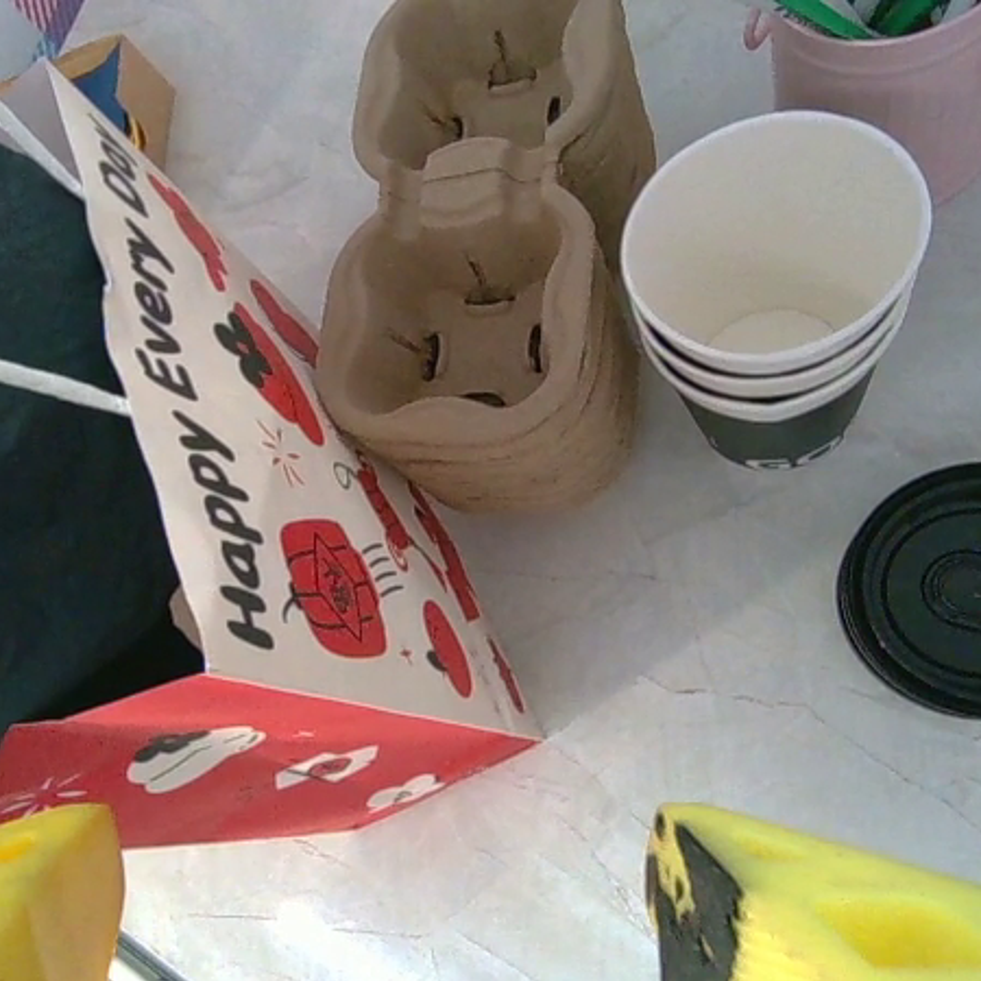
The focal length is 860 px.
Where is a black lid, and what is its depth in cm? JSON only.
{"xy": [958, 576], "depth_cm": 31.5}
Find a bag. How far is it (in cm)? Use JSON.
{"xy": [358, 687], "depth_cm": 23.0}
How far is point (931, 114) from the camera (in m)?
0.328
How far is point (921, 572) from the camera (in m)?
0.320
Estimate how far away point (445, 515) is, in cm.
45.3
